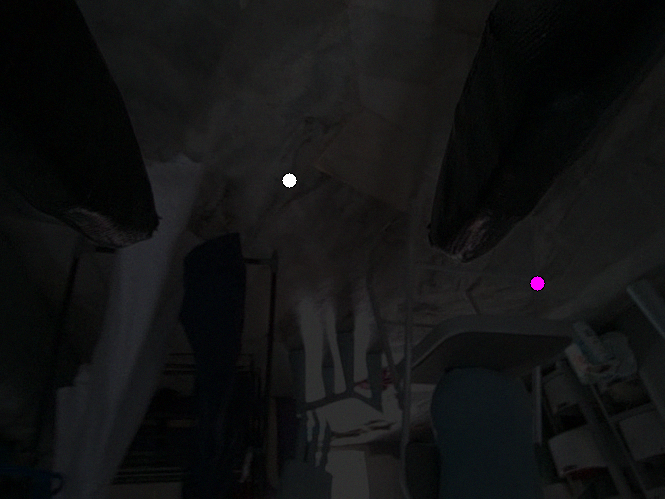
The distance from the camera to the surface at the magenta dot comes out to 125 cm.
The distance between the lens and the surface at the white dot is 108 cm.
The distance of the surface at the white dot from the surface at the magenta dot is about 79 cm.
